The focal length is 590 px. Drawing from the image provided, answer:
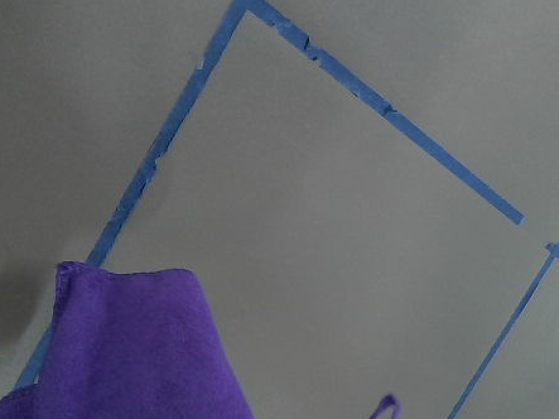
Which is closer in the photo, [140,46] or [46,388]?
[46,388]

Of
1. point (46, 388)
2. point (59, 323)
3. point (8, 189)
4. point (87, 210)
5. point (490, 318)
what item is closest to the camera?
point (46, 388)

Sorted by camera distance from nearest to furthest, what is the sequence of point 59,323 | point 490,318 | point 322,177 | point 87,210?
1. point 59,323
2. point 87,210
3. point 322,177
4. point 490,318

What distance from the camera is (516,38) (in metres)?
0.444

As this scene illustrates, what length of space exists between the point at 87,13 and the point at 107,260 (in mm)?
134

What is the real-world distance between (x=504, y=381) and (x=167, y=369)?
44.6 cm

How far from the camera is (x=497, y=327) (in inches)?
21.83

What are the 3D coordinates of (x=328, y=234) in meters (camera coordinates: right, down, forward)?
(0.035, 0.017, 0.415)

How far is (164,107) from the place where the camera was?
32.9cm

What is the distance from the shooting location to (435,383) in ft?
1.753

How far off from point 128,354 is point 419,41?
0.278 metres

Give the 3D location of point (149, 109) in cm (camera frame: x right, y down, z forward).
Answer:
(-7.1, -5.5, 32.5)

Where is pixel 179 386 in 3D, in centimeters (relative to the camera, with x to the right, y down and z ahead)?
(-4.2, 7.6, 24.7)

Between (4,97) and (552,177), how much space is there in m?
0.440

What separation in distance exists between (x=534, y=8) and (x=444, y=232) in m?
0.180

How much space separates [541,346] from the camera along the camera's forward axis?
60.3 cm

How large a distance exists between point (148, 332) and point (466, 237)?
306mm

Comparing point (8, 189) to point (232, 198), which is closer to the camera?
point (8, 189)

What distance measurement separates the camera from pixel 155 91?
0.324 metres

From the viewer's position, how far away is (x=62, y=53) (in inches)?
11.63

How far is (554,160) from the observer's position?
51.4 cm

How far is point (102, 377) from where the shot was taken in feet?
0.814

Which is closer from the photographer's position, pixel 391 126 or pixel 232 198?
pixel 232 198
